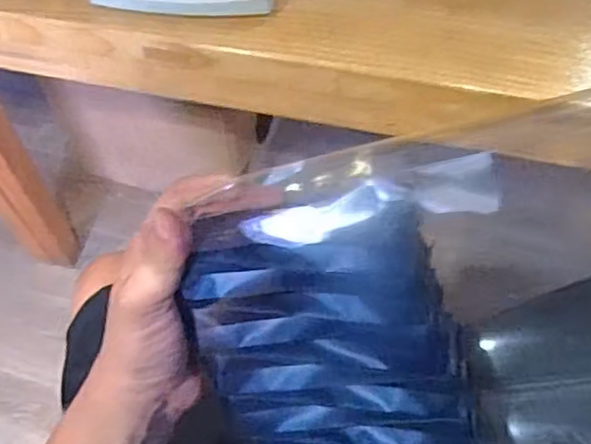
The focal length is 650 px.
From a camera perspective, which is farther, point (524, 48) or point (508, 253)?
point (508, 253)

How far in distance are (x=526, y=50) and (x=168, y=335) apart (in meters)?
0.454

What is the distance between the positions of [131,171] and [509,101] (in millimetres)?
880

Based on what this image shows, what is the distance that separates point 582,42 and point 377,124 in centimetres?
20.8

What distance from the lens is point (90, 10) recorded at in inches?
25.25

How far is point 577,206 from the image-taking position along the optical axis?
128.9cm

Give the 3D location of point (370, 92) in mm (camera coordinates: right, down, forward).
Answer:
(73, -125, 626)

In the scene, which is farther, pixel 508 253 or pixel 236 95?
pixel 508 253

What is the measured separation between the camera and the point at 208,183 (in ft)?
1.302

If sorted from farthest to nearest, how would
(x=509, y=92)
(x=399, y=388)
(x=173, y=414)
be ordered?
(x=509, y=92) → (x=173, y=414) → (x=399, y=388)

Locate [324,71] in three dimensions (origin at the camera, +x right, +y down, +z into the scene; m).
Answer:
(0.028, -0.146, 0.622)

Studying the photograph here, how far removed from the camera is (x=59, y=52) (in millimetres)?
678

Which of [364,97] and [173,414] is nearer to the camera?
[173,414]

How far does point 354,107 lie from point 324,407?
353 mm

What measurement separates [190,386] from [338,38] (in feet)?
1.246

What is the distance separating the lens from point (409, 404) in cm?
34.9

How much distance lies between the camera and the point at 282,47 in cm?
62.2

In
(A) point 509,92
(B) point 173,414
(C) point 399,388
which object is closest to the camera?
(C) point 399,388

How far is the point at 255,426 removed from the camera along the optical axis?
0.384 meters

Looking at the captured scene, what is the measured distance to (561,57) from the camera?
615 mm

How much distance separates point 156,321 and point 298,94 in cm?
36.2

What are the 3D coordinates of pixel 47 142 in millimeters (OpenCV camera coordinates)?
(-552, -178, 1422)

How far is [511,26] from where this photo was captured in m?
0.635
